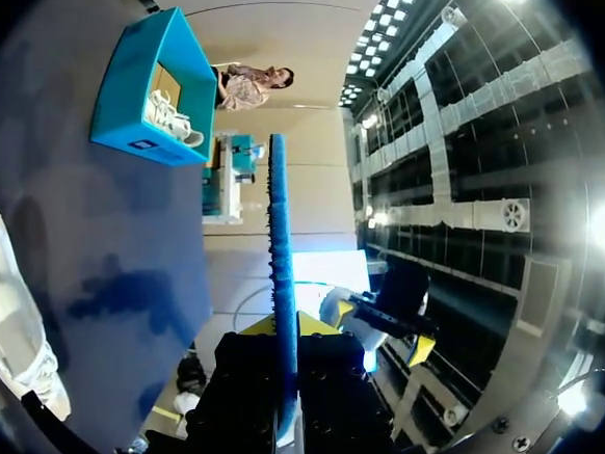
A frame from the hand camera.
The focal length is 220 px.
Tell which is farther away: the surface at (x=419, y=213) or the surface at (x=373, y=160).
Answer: surface at (x=373, y=160)
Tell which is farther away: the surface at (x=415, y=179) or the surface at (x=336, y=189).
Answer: surface at (x=415, y=179)
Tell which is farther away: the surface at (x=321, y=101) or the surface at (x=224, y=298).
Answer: surface at (x=321, y=101)
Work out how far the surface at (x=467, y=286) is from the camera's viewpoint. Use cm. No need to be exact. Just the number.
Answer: 351
